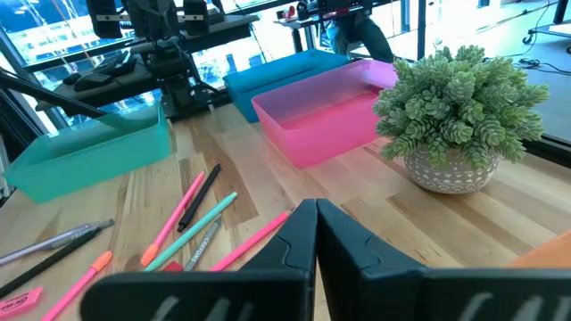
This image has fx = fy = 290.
If this shot were displayed mirrored, like a selfie preview, is the pink eraser at x=20, y=303 on the right or left of the pink stick at x=246, y=245?
right
In the camera view, does sliding the pink eraser at x=20, y=303 toward the pen at x=167, y=253 mean moving it left or right?
right
Pulling a blind down over this picture from the top, which disappears first: the pink eraser at x=20, y=303 or the pen at x=167, y=253?
the pen
